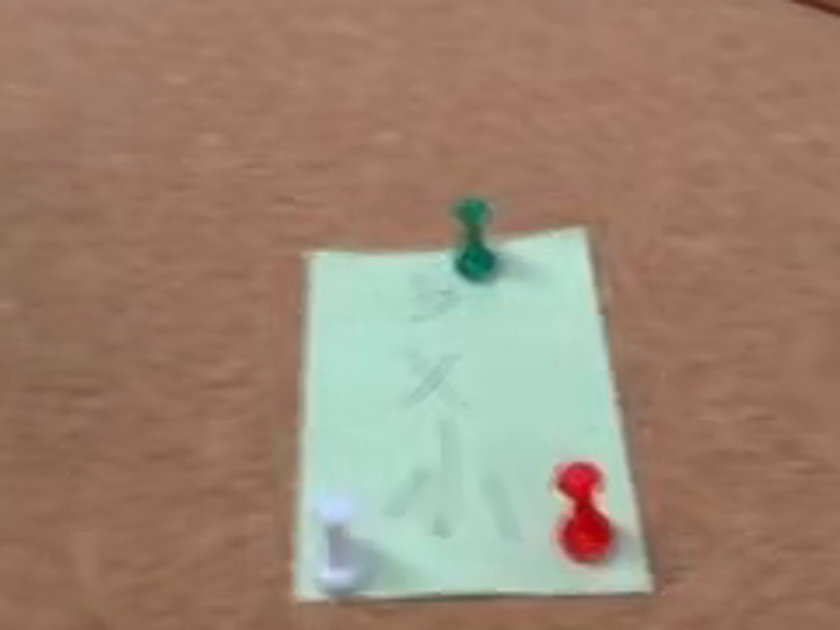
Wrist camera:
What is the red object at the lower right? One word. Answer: Pushpin
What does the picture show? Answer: It shows a pale green note with faint handwriting on a brown surface, with green, white and red pushpins on it.
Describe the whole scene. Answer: A pale green piece of paper with faint grey handwritten marks lies against a plain brown surface. Three pushpins are on it: a green one at the top, a white one at the lower left and a red one at the lower right. The image is somewhat blurry, and most of the brown surface is bare.
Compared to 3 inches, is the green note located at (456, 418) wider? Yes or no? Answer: no
